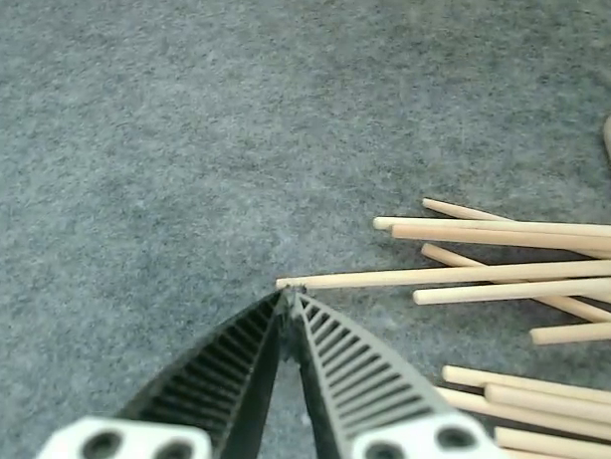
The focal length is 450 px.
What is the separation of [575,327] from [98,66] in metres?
0.280

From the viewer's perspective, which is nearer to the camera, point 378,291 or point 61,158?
point 378,291

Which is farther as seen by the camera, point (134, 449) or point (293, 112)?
point (293, 112)

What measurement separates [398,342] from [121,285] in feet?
0.393

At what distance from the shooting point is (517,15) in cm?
24.5

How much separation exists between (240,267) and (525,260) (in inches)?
4.58

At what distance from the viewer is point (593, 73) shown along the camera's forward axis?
8.62 inches

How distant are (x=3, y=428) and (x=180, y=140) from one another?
147 millimetres

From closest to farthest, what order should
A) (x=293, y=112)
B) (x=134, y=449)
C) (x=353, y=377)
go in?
(x=134, y=449), (x=353, y=377), (x=293, y=112)

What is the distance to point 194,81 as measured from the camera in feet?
0.833

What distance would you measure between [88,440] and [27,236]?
17.6cm

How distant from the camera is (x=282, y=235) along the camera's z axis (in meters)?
0.198

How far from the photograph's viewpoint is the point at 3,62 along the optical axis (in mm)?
287

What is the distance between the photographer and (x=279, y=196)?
20.8 cm

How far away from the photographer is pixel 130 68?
0.876ft

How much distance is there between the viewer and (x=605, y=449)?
141mm

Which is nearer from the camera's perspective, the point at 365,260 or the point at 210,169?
the point at 365,260

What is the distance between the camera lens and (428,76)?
23.2 cm

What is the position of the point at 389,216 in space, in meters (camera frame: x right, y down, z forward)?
(0.037, -0.006, 0.195)

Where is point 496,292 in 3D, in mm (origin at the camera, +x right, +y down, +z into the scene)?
(69, 23, 164)

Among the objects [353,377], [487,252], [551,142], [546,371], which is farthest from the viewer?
[551,142]

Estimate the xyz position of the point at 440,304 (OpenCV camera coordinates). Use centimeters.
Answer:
(5.2, 2.9, 17.3)

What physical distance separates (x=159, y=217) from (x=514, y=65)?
19.1cm
